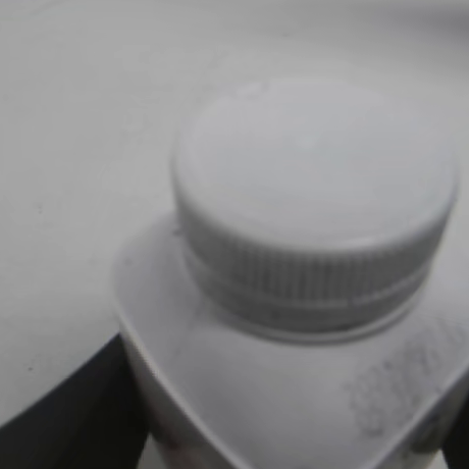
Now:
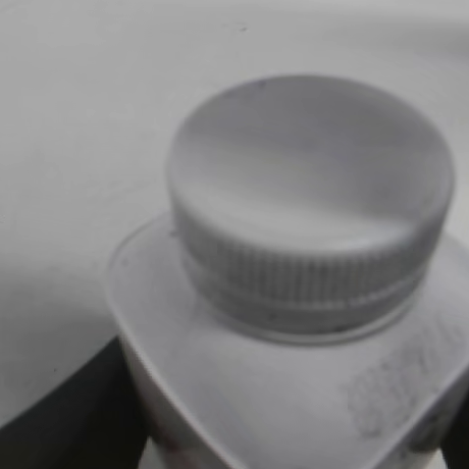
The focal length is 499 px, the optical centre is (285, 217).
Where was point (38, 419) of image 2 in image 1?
on the gripper
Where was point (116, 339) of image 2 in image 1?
on the gripper
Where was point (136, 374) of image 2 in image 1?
on the gripper
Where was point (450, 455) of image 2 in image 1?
on the gripper
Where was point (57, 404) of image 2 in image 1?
on the gripper
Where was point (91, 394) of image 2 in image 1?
on the gripper
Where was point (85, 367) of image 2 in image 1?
on the gripper
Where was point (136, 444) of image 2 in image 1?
on the gripper
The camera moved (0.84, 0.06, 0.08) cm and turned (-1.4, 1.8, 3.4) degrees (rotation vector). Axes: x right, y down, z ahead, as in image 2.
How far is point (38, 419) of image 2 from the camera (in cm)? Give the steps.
Match in image 1: it moves with the camera, so can't triangulate
Estimated depth: about 8.0 cm
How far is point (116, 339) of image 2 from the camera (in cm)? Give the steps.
Match in image 1: it moves with the camera, so can't triangulate
Estimated depth: about 10.9 cm
